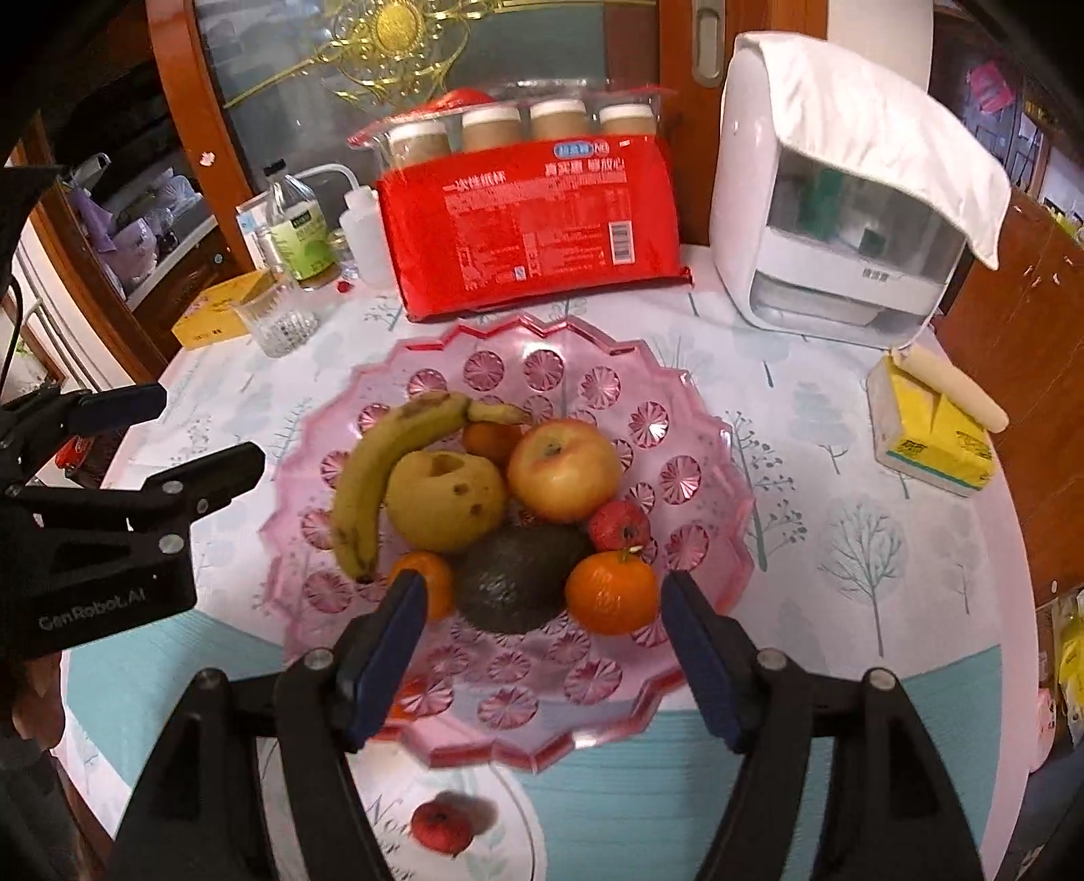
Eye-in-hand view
(1) To drag the white appliance located at 841,196 toward the centre of the photo, which way should it be pulled, left or right?
Solution: Left.
(2) An instruction says 'move ___ from the apple located at 563,467 to reach the white appliance located at 841,196' in the camera's view. Which word would make it wrong, right or left?
Solution: Left.
(3) From the camera's viewpoint, should the apple located at 563,467 be moved right or left to close the sideways gap to the banana located at 380,461?
Solution: Left.
